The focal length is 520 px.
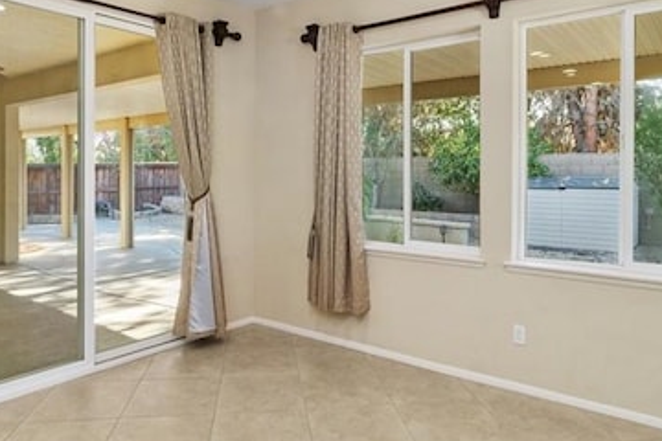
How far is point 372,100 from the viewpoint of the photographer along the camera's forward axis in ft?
12.7

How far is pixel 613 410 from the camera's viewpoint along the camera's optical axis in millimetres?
2956

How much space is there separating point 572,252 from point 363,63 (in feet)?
6.26

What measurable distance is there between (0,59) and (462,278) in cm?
309

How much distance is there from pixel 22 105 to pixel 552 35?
127 inches

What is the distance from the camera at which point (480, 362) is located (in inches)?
133

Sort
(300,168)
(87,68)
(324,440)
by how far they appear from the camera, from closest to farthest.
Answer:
(324,440) → (87,68) → (300,168)

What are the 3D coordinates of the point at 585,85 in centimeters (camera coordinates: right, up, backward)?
(147, 79, -303)

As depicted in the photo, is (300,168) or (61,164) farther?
(300,168)

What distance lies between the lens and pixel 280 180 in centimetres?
430

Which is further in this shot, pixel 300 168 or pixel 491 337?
pixel 300 168

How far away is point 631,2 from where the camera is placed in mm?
2765

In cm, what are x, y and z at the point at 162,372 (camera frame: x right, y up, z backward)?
(-110, -97, -347)

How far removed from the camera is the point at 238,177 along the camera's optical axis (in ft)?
14.2

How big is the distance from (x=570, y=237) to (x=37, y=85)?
11.0 feet

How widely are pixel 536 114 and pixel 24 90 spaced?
3112 mm

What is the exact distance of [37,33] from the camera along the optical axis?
3061mm

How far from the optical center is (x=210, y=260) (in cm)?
391

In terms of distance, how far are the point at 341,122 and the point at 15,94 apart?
2.08 meters

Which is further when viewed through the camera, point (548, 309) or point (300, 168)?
point (300, 168)

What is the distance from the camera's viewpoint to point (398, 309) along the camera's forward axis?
3.71 meters

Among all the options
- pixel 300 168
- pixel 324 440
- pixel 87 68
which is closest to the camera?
pixel 324 440

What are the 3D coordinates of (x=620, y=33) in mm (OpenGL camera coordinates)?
(1600, 1044, -2879)
